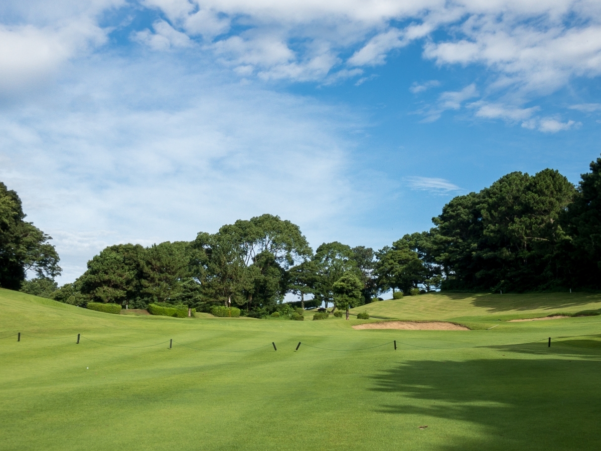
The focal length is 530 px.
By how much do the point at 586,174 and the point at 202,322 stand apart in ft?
161

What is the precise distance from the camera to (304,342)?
2718cm

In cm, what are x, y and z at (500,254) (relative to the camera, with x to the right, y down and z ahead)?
(2972, 431, 7859)

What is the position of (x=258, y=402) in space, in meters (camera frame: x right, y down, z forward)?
(-0.97, 4.10, 12.37)

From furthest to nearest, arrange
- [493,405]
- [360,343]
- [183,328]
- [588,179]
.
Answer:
[588,179] > [183,328] > [360,343] > [493,405]

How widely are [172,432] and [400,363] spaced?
10.3 metres

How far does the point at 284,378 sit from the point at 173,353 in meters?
8.33

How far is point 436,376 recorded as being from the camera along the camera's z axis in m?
15.4

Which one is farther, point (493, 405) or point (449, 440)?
point (493, 405)

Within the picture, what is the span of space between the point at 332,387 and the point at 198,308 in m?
60.5

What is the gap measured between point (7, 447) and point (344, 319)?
47585 millimetres

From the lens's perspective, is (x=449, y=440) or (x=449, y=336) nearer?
(x=449, y=440)

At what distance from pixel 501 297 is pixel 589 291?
1083 cm

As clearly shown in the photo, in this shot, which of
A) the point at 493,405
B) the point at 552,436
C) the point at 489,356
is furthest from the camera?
the point at 489,356

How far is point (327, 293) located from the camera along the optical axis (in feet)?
261

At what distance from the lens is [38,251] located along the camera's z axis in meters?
70.9

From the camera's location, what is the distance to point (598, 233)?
58394 mm

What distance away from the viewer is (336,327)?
4498cm

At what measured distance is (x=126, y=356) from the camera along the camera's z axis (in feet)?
69.3

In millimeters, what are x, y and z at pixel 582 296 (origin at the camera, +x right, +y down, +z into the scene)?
(33351, 8312, 62687)

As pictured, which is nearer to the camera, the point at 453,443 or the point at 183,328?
the point at 453,443

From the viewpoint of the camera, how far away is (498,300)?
231ft

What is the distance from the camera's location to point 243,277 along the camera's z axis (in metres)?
74.9
